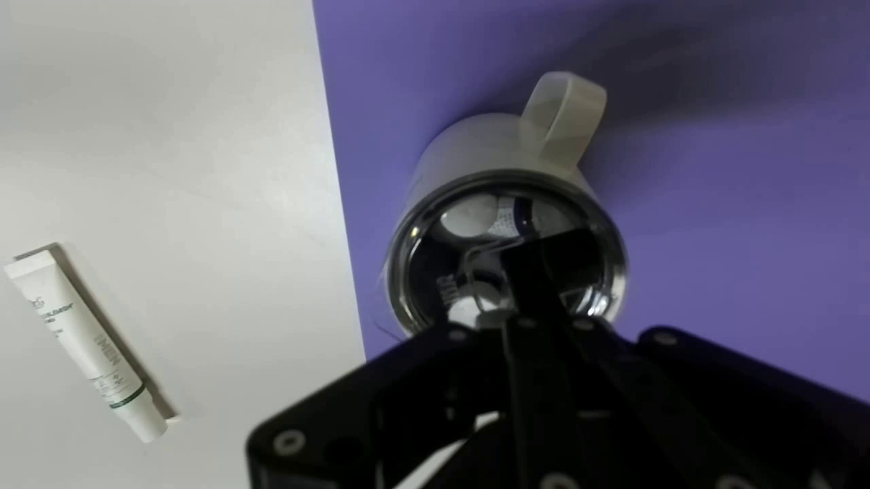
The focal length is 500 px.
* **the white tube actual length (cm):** 14.1
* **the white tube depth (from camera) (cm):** 29.5
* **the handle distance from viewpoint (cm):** 16.4
